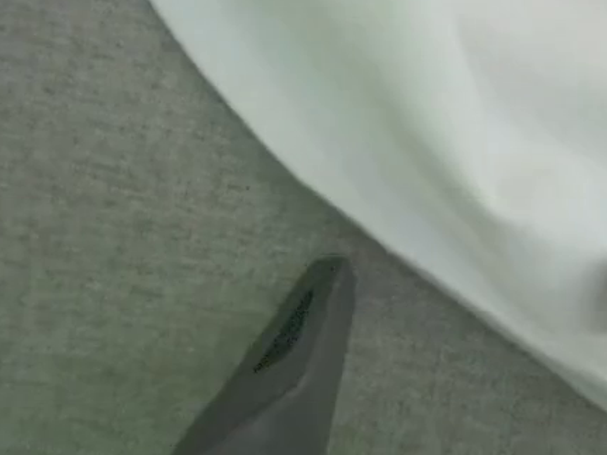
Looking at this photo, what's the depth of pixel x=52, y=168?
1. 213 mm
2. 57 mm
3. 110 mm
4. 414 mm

3

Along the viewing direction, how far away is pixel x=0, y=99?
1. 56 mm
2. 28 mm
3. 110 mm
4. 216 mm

3

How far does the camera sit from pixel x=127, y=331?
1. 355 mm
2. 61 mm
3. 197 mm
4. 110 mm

4

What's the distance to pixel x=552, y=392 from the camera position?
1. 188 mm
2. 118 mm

2

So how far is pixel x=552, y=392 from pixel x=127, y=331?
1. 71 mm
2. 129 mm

1

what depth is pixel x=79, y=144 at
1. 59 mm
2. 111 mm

2

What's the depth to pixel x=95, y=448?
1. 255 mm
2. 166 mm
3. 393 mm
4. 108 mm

4

